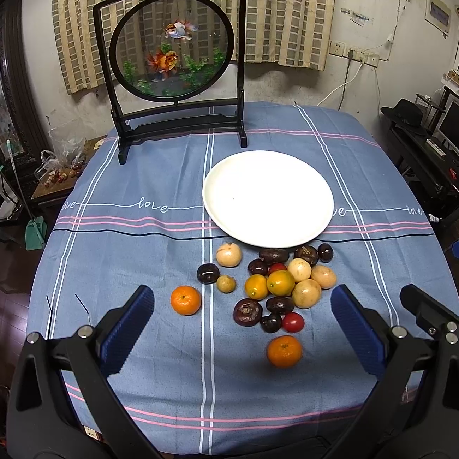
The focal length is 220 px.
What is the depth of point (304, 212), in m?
0.418
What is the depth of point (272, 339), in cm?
28.0
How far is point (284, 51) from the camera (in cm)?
75.7
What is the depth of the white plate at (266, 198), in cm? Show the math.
True span ~ 25.7 cm
Opposite edges: (203, 182), (331, 216)
Apparent span = sqrt((331 - 203)**2 + (216 - 182)**2) = 132 px
Depth = focal length * true span / apparent span = 220 * 25.7 / 132 = 42.8 cm
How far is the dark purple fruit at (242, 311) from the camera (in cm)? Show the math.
True span ~ 4.0 cm
Opposite edges: (233, 310), (261, 314)
Apparent span = sqrt((261 - 233)**2 + (314 - 310)**2) = 28 px
Depth = focal length * true span / apparent span = 220 * 4.0 / 28 = 31.4 cm
